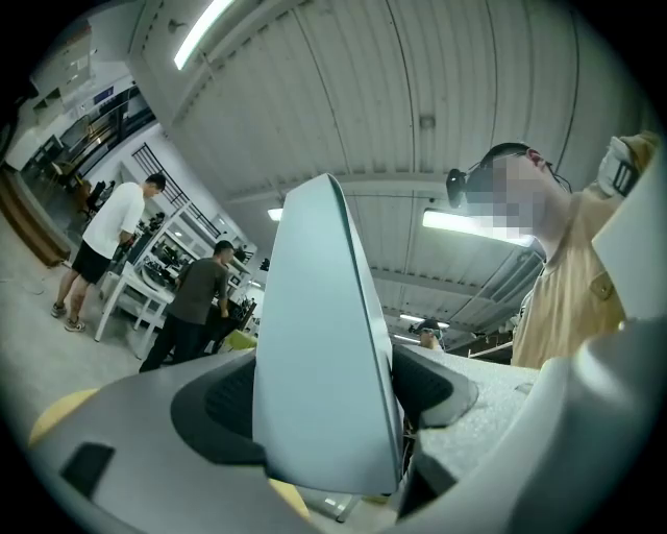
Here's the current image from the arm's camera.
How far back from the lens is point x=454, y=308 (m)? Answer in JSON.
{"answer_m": 3.40}
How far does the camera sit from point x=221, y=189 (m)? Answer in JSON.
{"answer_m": 2.98}
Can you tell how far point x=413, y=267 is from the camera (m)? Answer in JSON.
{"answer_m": 2.90}
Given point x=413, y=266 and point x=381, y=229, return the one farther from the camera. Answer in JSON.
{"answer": "point x=413, y=266"}
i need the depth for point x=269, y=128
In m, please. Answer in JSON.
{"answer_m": 1.60}
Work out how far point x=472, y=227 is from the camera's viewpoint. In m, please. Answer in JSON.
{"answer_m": 1.33}
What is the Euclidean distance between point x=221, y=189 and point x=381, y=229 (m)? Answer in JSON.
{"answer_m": 3.62}
